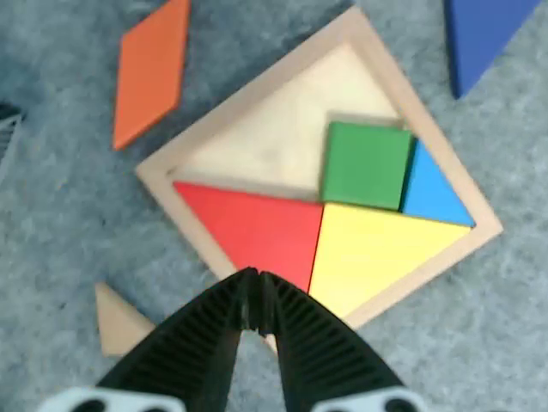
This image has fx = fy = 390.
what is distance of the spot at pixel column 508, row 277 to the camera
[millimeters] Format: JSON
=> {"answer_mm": 186}
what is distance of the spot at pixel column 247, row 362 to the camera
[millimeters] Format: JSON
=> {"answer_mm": 192}
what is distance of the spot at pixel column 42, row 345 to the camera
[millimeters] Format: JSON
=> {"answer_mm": 191}
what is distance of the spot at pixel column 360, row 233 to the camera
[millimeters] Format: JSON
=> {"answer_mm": 175}
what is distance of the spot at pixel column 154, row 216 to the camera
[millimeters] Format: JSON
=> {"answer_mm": 185}
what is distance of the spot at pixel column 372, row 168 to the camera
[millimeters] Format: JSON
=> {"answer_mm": 172}
